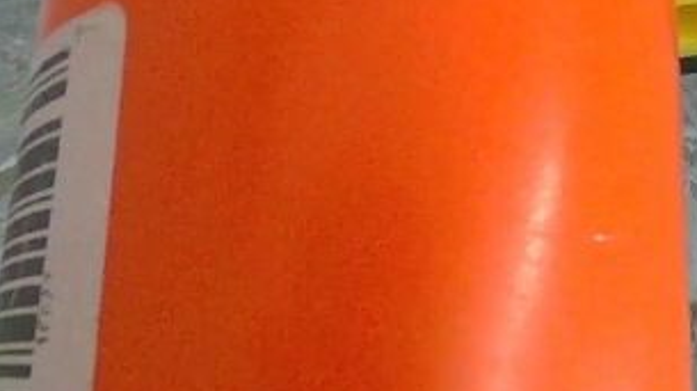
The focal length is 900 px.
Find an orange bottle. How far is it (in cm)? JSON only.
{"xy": [355, 152], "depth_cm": 5.5}
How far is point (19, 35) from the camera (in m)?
0.508
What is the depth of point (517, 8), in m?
0.058
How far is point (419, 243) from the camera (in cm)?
5.4
